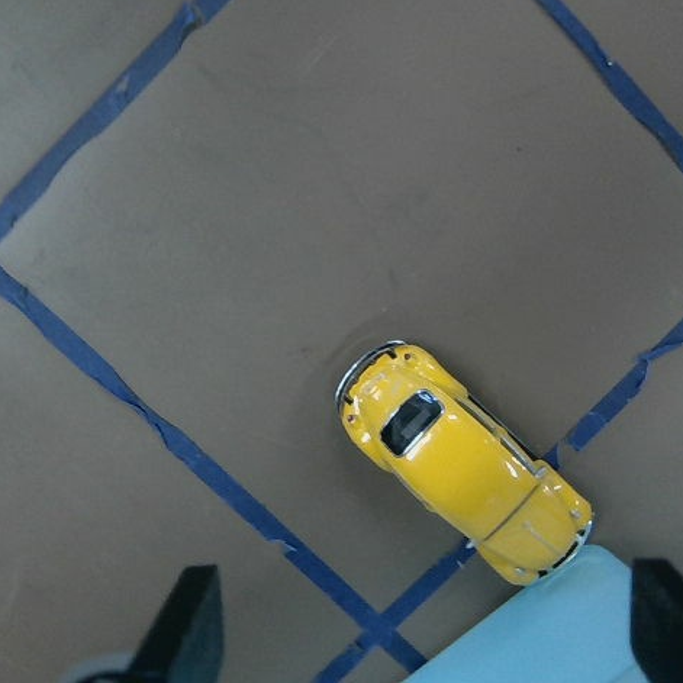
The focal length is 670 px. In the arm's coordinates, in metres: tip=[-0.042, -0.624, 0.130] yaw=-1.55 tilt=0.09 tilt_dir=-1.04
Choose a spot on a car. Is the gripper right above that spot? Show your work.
Car: pixel (412, 418)
Going straight down, the gripper lands at: (381, 465)
Error right in the image: about 0.011 m
Error up in the image: about 0.020 m
Image right, in the arm's axes = (cos(yaw), sin(yaw)) = (cos(-1.55), sin(-1.55)) = (0.021, -1.000)
Image up, in the arm's axes = (-sin(yaw), cos(yaw)) = (1.000, 0.021)
Move = error right * image right + error up * image up = 0.011 * (0.021, -1.000) + 0.020 * (1.000, 0.021) = (0.020, -0.011) m
Target = tip + move = (-0.042, -0.624) + (0.020, -0.011) = (-0.022, -0.635) m
Distance to move = sqrt(0.020^2 + (-0.011)^2) = 0.023 m
Lined up (within 0.02 m)? 0.023 >= 0.02, so no
